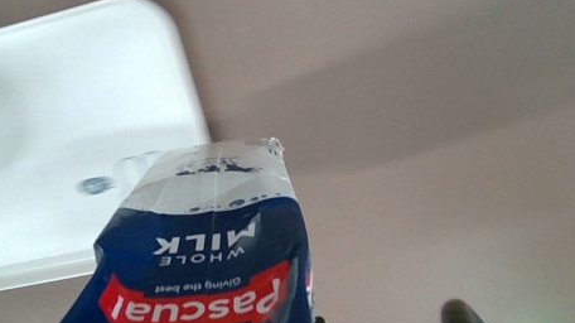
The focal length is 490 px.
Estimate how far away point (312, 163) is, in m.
0.40
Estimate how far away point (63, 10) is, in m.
0.34
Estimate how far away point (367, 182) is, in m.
0.40
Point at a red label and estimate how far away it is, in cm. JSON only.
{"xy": [131, 312], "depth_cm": 13.2}
